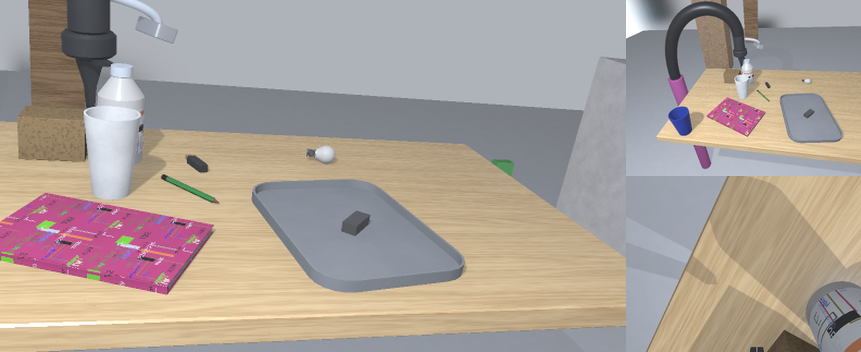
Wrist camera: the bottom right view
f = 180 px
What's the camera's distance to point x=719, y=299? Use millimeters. Depth: 179 mm.
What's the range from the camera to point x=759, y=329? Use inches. Looks like 7.3 in.
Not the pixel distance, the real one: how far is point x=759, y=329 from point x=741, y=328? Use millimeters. My estimate is 19 mm.
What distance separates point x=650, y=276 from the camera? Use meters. Looks like 1.207 m.
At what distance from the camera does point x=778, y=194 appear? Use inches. Maybe 5.8 in.
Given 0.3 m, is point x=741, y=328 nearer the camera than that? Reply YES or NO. YES
